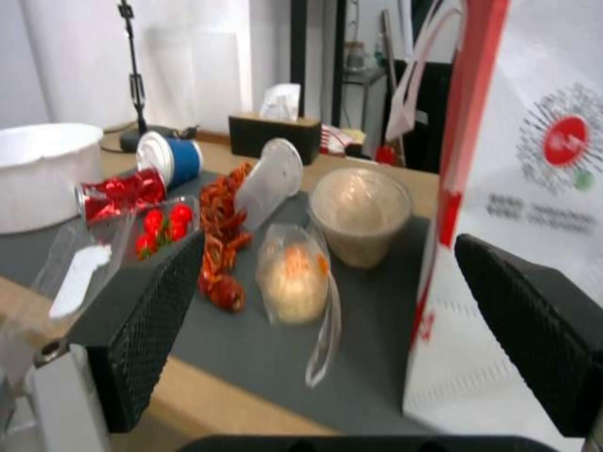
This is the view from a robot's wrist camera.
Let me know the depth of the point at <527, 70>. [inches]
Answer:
6.6
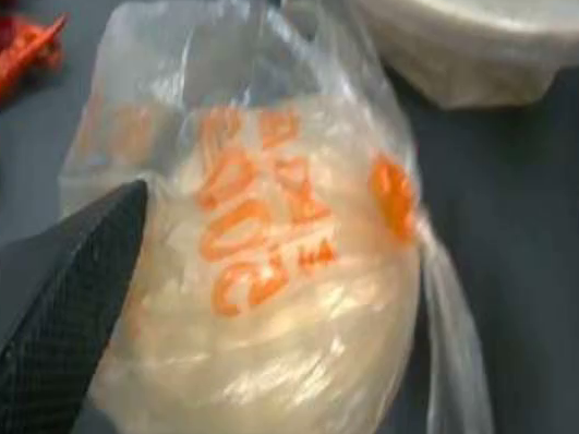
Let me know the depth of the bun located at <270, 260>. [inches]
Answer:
4.3
